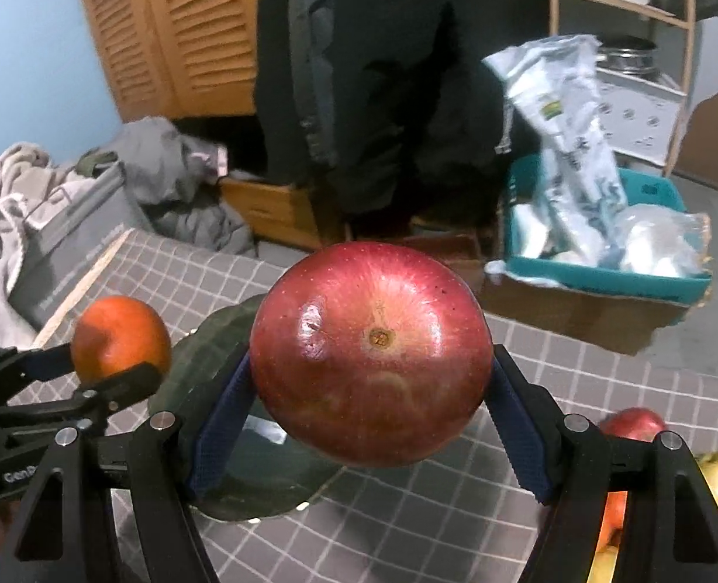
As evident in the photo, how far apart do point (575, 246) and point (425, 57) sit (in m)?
0.359

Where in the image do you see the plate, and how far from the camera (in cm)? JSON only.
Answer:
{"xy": [209, 346], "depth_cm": 39.2}

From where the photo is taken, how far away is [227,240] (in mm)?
974

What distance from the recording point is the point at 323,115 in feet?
1.787

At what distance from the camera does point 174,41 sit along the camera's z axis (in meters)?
0.639

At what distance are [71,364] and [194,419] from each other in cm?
17.9

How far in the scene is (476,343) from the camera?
0.092 meters

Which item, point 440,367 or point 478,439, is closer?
point 440,367

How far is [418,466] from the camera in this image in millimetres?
281

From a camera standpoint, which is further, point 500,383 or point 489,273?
point 489,273

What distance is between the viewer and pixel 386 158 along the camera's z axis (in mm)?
558

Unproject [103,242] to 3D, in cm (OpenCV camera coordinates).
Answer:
(-47.8, -8.0, 54.7)

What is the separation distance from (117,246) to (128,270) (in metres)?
0.077

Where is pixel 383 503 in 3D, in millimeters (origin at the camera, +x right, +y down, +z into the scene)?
(19, 177, 262)

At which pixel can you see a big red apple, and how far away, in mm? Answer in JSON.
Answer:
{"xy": [372, 351], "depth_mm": 87}

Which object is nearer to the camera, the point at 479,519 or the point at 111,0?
the point at 479,519

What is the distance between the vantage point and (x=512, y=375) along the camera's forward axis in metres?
0.090

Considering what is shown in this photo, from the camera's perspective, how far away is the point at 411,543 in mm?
240

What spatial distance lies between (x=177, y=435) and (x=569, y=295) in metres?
0.529
